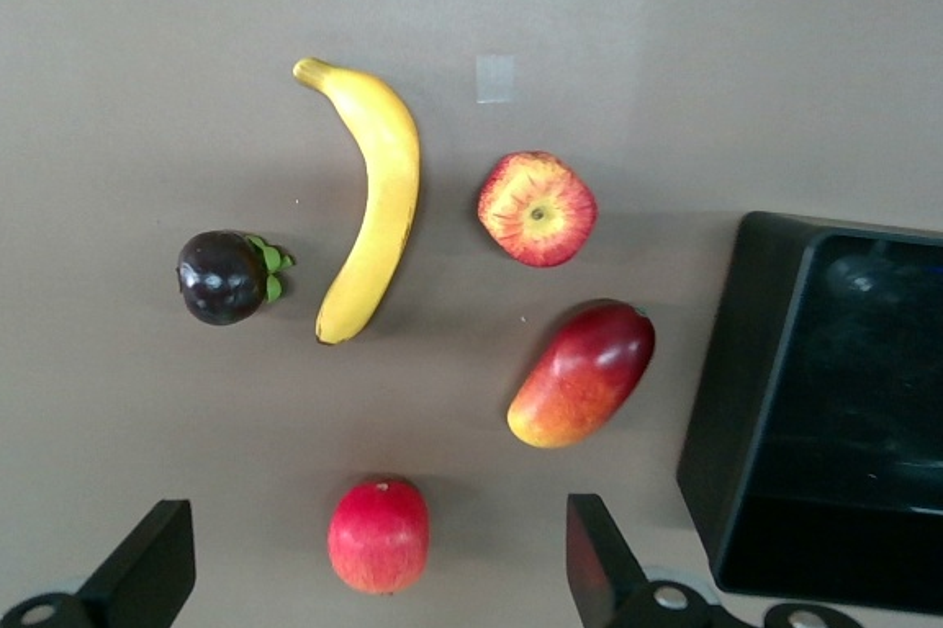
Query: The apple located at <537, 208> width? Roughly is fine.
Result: 73 mm
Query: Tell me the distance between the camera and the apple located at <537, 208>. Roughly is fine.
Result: 375 mm
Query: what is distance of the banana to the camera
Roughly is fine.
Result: 393 mm
